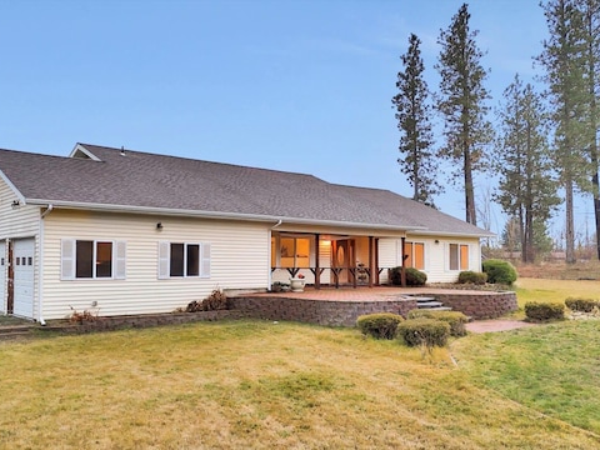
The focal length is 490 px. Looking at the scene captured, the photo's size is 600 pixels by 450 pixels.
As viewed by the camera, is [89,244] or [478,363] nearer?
[478,363]

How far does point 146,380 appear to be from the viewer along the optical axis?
6.81m

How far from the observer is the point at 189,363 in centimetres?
787

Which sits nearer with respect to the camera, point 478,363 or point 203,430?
point 203,430

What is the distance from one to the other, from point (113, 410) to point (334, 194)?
15299 mm

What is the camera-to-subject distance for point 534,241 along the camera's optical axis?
38389 mm

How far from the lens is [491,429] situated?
5493 mm

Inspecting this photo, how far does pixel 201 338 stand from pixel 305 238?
837 centimetres

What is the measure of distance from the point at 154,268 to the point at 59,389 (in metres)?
6.16

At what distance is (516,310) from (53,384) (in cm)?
1317

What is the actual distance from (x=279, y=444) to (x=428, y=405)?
2209mm

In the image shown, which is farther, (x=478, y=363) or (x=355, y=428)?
(x=478, y=363)

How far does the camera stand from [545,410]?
6162 mm

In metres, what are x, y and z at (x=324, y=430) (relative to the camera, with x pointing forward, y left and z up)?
(5.32, -0.26, -2.24)

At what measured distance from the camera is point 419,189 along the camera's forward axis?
109 feet

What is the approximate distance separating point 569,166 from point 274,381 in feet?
101

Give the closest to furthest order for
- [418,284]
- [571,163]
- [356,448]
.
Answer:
[356,448]
[418,284]
[571,163]

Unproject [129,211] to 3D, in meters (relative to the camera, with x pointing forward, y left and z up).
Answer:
(11.71, 4.16, 0.32)

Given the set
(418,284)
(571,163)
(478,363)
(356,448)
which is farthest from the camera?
(571,163)

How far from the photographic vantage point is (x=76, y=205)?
10628mm

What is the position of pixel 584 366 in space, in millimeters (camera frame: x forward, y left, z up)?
(8340, -4746, -2372)

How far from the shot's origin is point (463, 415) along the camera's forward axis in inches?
232

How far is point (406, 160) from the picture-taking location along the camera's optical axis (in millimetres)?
33464
